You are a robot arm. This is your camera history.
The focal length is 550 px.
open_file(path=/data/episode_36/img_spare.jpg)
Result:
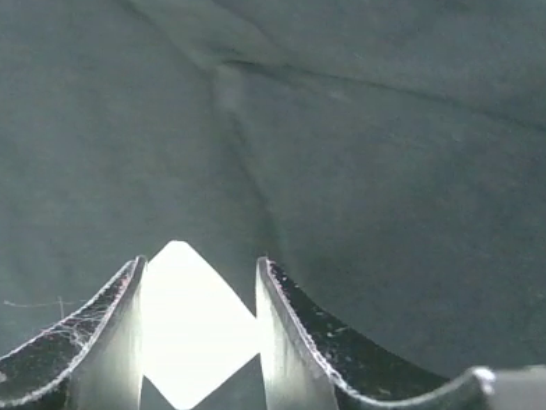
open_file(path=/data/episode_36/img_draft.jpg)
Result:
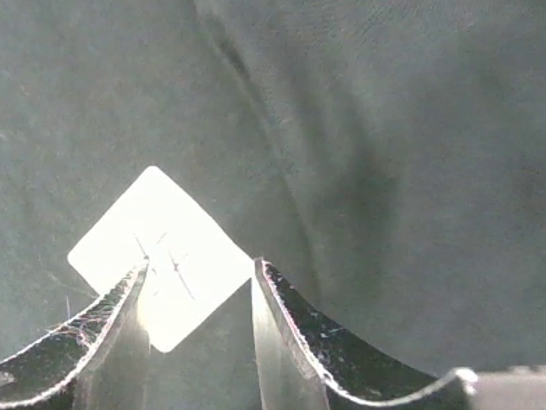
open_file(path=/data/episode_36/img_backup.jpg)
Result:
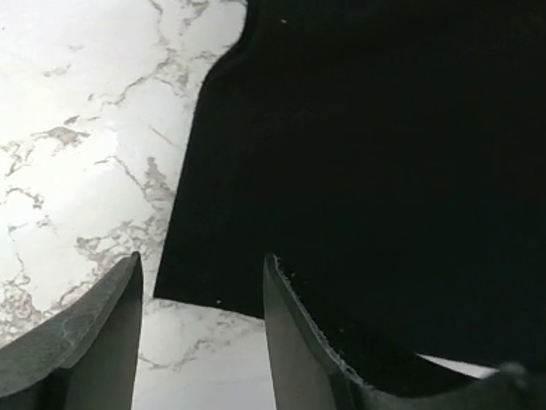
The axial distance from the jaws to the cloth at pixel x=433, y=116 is 4.2cm.
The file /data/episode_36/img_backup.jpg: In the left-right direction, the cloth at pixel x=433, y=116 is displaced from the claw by 6.9cm to the right.
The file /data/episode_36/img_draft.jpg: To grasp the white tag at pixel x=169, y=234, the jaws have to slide left.
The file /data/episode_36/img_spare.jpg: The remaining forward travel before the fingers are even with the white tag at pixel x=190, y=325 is 1.7cm.
